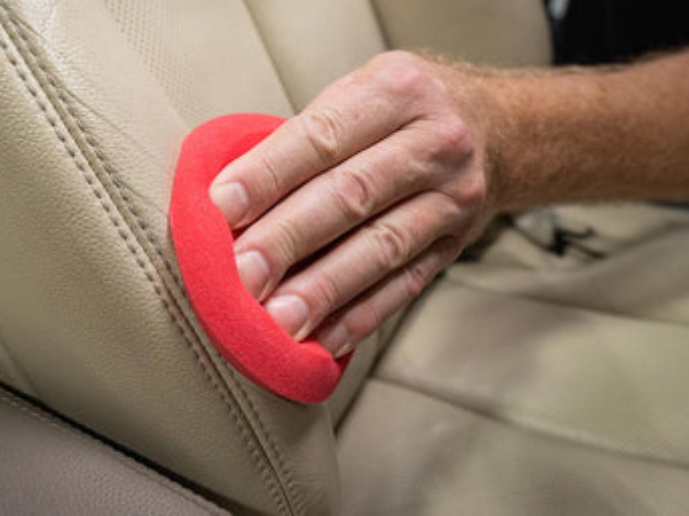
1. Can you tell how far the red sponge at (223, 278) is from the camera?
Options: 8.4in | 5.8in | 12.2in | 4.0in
12.2in
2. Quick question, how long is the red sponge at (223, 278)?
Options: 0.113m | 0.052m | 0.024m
0.113m
